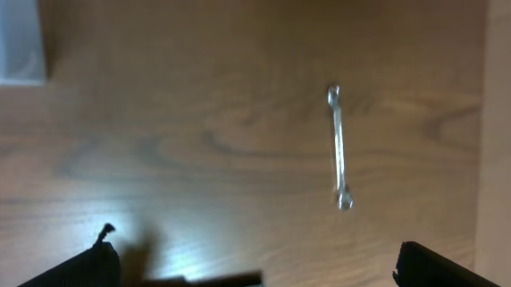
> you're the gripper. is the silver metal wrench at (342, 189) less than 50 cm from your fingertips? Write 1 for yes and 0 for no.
1
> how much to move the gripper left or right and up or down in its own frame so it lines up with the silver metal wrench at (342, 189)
right: 11.6 cm and down: 12.9 cm
